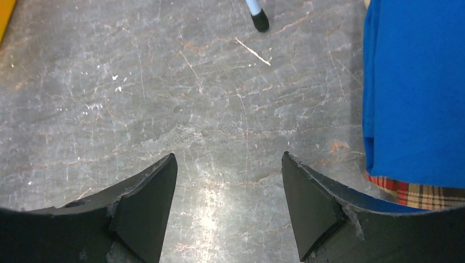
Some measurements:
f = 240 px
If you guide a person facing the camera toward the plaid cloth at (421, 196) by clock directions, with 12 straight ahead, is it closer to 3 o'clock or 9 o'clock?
9 o'clock

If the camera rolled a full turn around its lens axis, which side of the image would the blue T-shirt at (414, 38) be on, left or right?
Right

